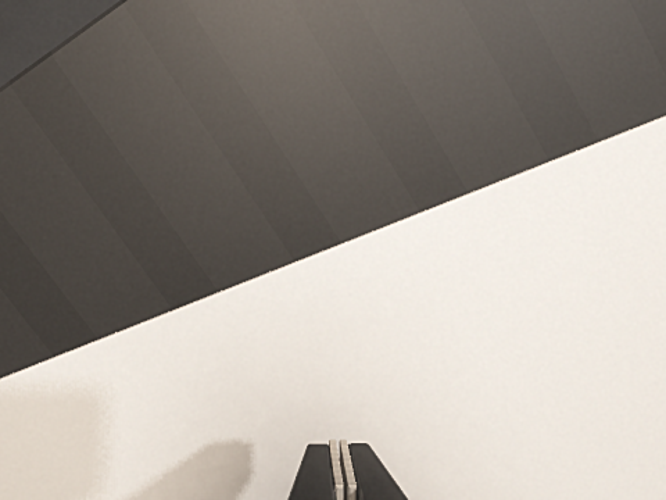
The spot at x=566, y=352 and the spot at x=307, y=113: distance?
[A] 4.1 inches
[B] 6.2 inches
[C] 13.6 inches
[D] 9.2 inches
[A] 4.1 inches
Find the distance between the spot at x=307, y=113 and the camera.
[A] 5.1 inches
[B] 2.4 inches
[A] 5.1 inches
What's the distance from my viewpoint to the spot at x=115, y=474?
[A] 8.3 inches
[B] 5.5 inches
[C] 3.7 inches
[B] 5.5 inches
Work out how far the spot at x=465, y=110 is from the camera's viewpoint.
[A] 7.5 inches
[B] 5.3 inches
[B] 5.3 inches
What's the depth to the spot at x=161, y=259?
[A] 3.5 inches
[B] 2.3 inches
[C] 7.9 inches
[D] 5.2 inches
[D] 5.2 inches
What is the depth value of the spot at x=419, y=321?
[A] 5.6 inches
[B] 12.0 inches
[A] 5.6 inches
